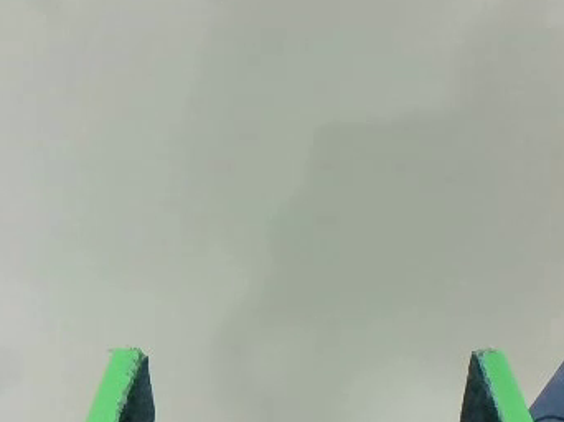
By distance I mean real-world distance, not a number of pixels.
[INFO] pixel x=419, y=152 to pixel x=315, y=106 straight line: 6.4 cm
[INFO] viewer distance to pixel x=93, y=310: 32.5 cm
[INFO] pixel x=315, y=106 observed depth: 31.6 cm
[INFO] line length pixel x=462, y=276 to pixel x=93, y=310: 21.6 cm
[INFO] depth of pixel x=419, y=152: 32.6 cm
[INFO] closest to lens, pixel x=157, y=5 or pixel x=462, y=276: pixel x=157, y=5
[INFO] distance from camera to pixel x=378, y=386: 35.1 cm
